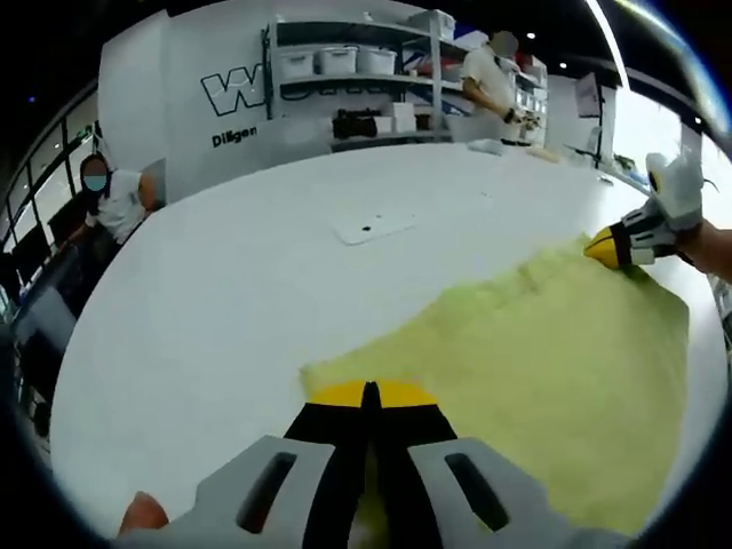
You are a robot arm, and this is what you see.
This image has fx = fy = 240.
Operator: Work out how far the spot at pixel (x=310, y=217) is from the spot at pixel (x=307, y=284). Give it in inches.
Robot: approximately 5.6 inches
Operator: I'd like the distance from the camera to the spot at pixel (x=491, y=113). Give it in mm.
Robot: approximately 1064 millimeters
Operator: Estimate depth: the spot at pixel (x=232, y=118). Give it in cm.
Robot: approximately 159.1 centimeters
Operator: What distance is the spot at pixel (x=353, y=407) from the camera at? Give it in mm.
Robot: approximately 83 millimeters
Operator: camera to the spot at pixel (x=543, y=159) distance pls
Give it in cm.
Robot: approximately 82.0 centimeters
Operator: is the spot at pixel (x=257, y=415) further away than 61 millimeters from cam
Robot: yes
